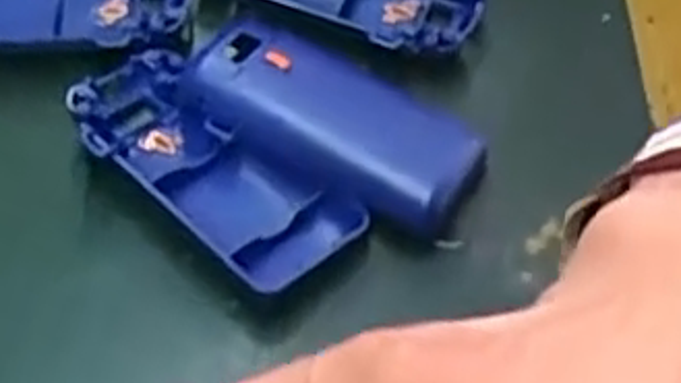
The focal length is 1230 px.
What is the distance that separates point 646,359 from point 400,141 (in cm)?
17.7

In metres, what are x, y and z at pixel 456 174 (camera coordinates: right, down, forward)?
(0.035, -0.005, 0.365)

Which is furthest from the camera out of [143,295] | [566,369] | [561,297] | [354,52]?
[354,52]

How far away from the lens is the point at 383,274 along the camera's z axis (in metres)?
0.363

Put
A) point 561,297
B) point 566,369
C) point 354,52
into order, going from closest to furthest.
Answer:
point 566,369
point 561,297
point 354,52

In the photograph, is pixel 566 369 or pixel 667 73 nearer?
pixel 566 369

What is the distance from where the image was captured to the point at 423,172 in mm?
363

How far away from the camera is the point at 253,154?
37.5cm

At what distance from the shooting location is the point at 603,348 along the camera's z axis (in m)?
0.204

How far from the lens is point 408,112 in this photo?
379 millimetres

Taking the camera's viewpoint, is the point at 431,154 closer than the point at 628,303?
No

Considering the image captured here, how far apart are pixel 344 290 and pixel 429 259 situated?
0.087 ft

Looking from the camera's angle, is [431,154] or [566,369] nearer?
[566,369]

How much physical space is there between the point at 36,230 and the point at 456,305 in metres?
0.125

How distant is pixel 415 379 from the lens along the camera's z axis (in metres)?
0.193

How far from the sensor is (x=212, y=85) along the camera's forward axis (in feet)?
1.233

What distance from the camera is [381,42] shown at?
1.306ft

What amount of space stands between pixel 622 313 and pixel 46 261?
0.647 ft

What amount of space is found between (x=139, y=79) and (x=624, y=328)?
22.1cm

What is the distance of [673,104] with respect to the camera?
403mm

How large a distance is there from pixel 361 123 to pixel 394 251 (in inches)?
1.61

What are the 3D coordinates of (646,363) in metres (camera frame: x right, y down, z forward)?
(0.050, 0.028, 0.201)

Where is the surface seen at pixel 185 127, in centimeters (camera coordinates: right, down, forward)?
(-4.9, -2.0, 38.7)
